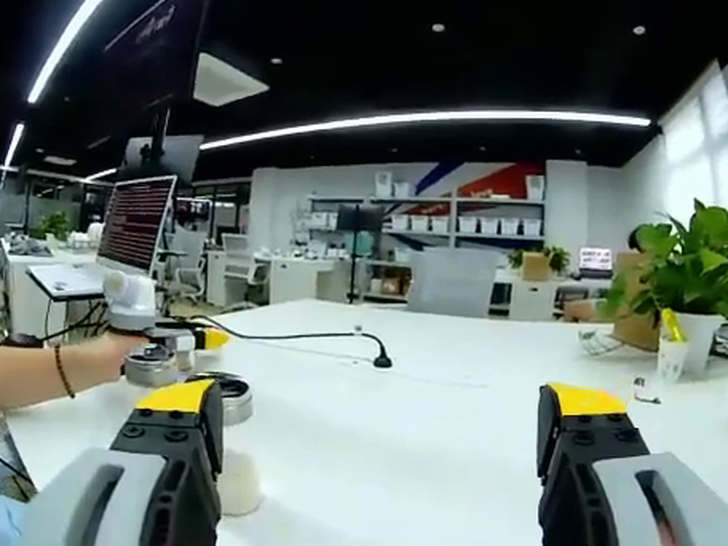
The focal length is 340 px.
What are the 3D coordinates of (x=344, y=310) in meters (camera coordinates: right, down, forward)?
(-0.071, 0.134, 1.186)

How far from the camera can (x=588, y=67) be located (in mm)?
2242

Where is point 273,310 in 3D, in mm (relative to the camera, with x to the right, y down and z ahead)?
(-303, 130, 1099)

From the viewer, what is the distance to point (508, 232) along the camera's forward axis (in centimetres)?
478.1

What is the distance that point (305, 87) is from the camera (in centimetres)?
320.1

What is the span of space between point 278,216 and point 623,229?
5.608 meters

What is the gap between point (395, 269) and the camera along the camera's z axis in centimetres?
568.8

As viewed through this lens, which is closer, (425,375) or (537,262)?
(425,375)

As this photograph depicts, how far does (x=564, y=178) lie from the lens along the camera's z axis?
441.7cm

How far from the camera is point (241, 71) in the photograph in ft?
8.382

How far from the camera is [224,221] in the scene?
5.324 metres

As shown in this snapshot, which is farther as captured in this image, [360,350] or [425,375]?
[360,350]

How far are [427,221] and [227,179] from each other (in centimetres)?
368.1

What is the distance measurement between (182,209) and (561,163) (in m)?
6.069

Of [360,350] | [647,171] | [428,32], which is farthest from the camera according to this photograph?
[647,171]

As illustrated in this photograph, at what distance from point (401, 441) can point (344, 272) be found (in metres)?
4.329

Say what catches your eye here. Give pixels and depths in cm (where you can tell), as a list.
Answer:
- potted plant [696,273]
- small stand [380,361]: 63.3 cm
- monitor [138,221]: 67.6 cm
- white capped bottle [237,468]: 21.6 cm

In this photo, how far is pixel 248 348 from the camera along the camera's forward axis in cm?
67.0
